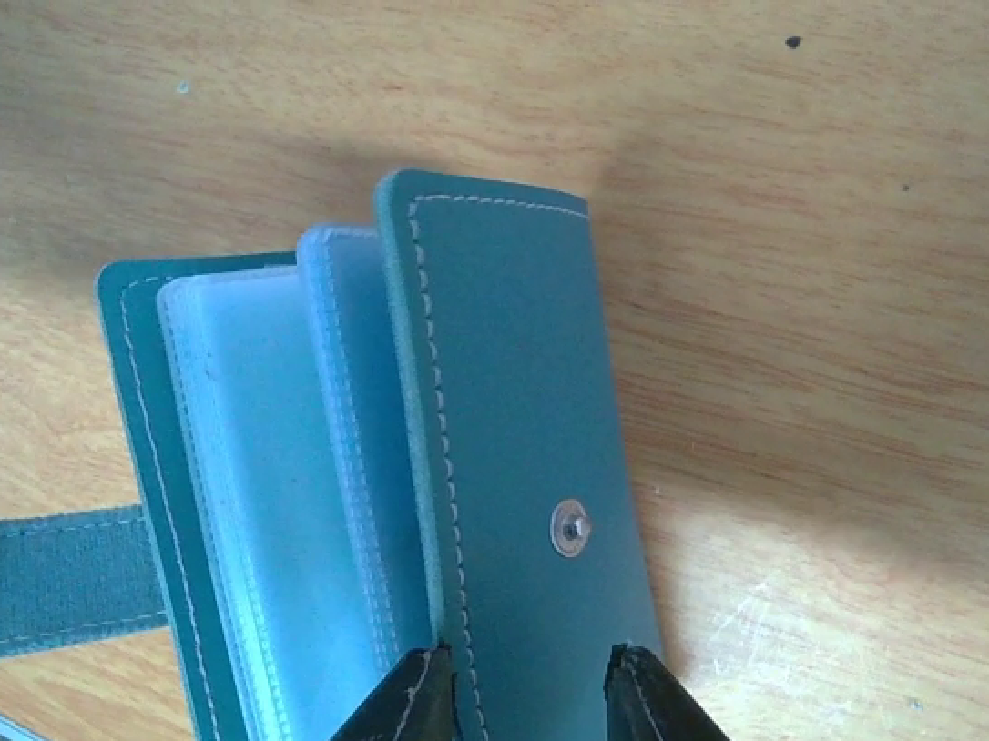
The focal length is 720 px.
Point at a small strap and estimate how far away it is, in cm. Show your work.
Location: (50, 581)
Edge pixels: (34, 519), (57, 644)
Apparent size = √((57 - 34)² + (644 - 519)²) = 127 px
Real size ≈ 2.1 cm
Distance from the camera = focal length · real size / apparent size = 720 · 2.1 / 127 = 11.9 cm
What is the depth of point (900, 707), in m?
0.140
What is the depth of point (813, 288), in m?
0.133
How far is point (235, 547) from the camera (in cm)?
11.6
